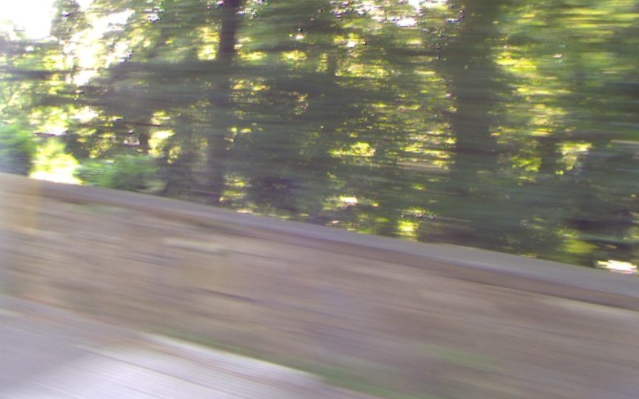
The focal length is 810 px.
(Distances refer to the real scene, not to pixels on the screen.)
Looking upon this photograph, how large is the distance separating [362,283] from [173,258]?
1230mm

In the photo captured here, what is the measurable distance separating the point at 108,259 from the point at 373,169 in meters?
2.52

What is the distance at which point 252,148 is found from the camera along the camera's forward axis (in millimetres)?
7003

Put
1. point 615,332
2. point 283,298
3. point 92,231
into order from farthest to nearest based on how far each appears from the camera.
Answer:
point 92,231 → point 283,298 → point 615,332

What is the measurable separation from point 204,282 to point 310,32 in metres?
5.24

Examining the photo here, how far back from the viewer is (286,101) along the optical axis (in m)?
9.34

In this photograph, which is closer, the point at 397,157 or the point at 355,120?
the point at 397,157

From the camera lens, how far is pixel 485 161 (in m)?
7.12

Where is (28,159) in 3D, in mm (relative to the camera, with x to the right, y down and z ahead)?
(-7840, -1026, 20844)

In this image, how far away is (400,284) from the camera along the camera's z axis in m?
4.61

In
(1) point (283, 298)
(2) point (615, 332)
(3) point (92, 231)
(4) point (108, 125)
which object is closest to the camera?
(2) point (615, 332)

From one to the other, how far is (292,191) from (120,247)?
231 cm

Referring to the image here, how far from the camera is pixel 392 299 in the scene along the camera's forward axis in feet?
15.2

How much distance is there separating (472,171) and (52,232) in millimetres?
3522

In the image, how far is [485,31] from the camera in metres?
7.23

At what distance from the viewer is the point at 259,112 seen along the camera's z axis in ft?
27.9

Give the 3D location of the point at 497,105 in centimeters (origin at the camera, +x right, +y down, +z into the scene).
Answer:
(136, -72, 668)

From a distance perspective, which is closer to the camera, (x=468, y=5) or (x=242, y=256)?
(x=242, y=256)

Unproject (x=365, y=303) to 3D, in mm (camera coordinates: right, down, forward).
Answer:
(237, 556, 4696)

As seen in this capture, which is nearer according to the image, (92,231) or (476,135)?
(92,231)

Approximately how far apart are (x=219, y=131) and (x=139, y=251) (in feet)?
7.45

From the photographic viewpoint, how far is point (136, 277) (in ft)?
17.1

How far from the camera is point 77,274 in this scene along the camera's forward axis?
540 cm
